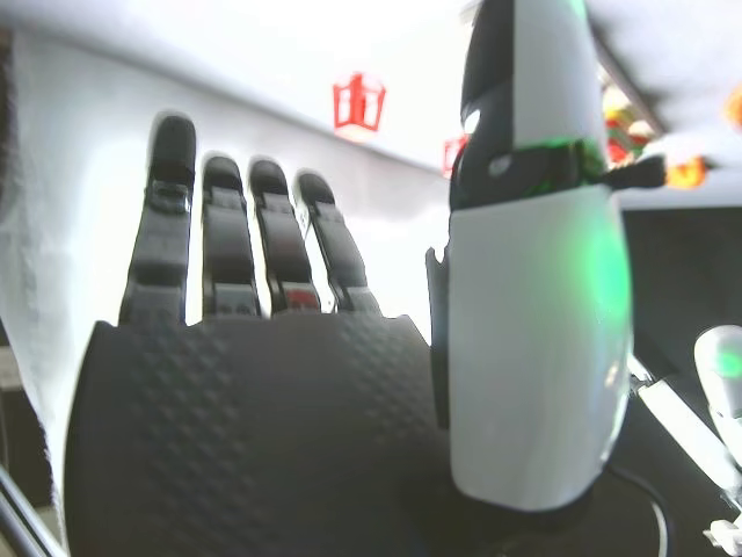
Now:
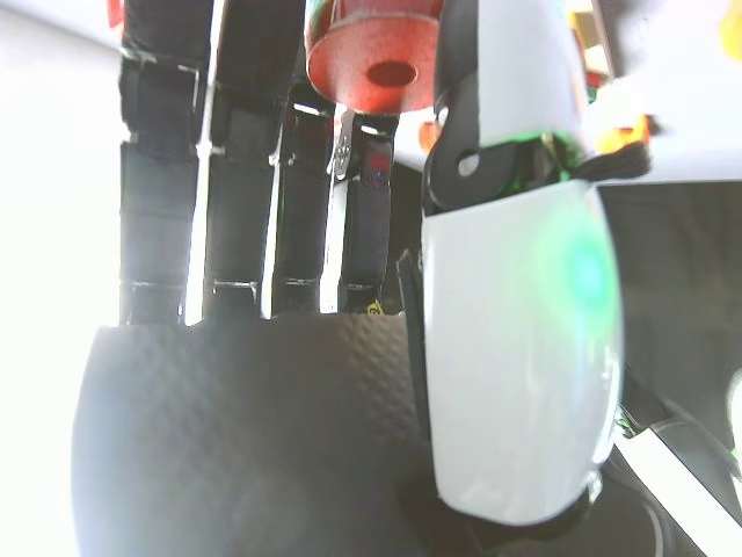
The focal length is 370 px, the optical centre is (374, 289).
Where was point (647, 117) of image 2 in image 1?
[700, 158]
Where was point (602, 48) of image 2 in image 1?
[644, 120]
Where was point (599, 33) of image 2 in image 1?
[640, 114]
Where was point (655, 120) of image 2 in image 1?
[708, 159]
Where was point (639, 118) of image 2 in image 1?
[693, 159]
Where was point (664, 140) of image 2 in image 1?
[724, 174]
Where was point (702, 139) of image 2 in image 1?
out of view
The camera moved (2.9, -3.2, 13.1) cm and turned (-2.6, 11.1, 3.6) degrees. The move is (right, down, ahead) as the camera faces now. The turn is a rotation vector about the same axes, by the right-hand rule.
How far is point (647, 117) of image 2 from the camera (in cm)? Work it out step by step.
Match in image 1: (700, 158)
Lens distortion: too large to triangulate
Depth by eye ≈ 31.7 cm
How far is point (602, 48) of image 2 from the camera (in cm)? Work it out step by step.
Match in image 1: (644, 120)
Lens distortion: too large to triangulate
Depth by eye ≈ 19.9 cm
